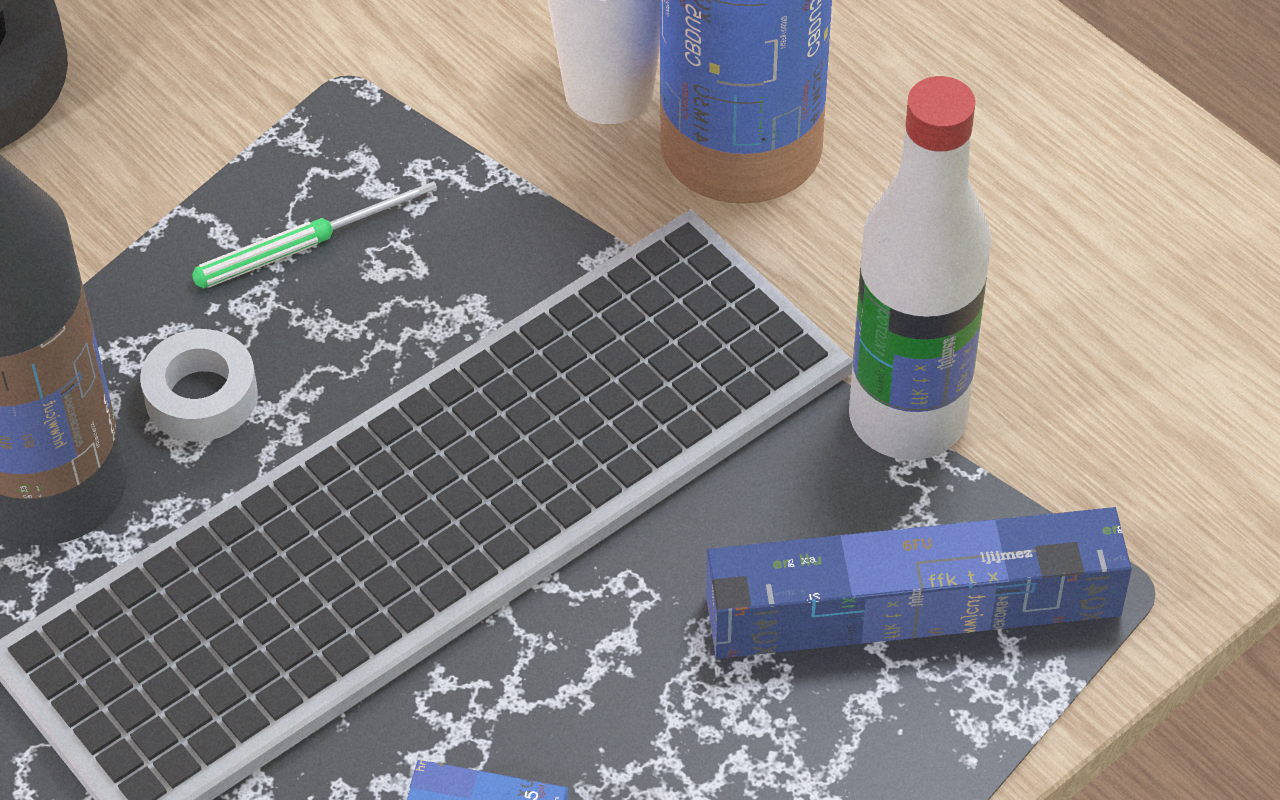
Query: Need to know how much deeper the spot at pixel <18, 102> is than the bottle at <922, 285>.
Result: 0.22 m
Query: Say the depth of the screwdriver at <287, 243>.
Result: 1.60 m
Query: How far back from the lens is the box at <916, 582>?
Result: 1.43 m
Query: What's the depth to the spot at pixel <913, 147>?
Result: 1.37 m
Query: Okay, the spot at pixel <58, 458> versus the spot at pixel <560, 97>: which one's closer to the camera?
Result: the spot at pixel <58, 458>
Query: what depth is the spot at pixel <944, 610> at
Result: 1.45 m
Query: Not the pixel distance, the real one: how far is the box at <916, 582> from the screwdriver at <287, 243>?
Result: 0.39 m
